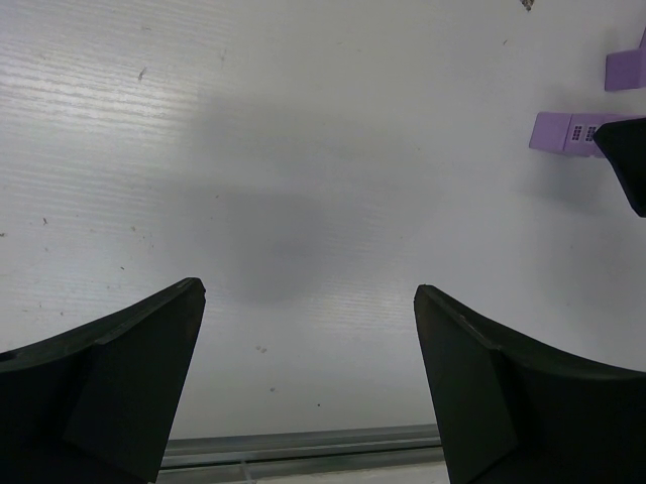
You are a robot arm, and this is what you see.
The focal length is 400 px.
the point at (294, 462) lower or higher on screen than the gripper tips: Lower
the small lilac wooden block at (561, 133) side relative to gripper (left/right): Right
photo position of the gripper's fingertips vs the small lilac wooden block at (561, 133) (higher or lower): Lower
